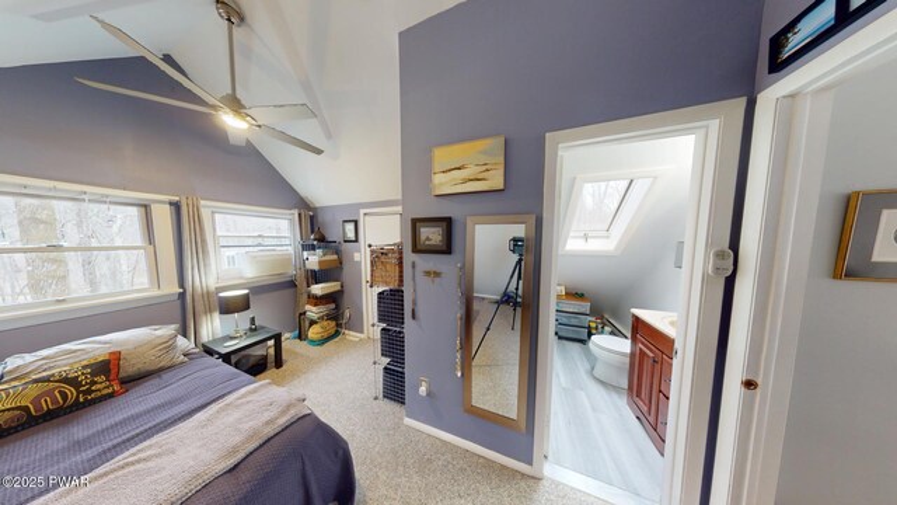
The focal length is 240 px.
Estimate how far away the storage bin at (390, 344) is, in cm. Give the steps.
Edge pixels: (393, 328), (392, 363)
True span ~ 29.4 cm
Apparent span = sqrt((393 - 392)**2 + (363 - 328)**2) = 35 px
Depth = focal length * true span / apparent span = 240 * 29.4 / 35 = 201.6 cm
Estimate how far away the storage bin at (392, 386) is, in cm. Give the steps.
Edge pixels: (393, 364), (393, 402)
True span ~ 31.9 cm
Apparent span = 402 - 364 = 38 px
Depth = focal length * true span / apparent span = 240 * 31.9 / 38 = 201.5 cm
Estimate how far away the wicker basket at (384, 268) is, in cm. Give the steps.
Edge pixels: (386, 244), (386, 287)
True span ~ 34.0 cm
Apparent span = 287 - 244 = 43 px
Depth = focal length * true span / apparent span = 240 * 34.0 / 43 = 189.8 cm
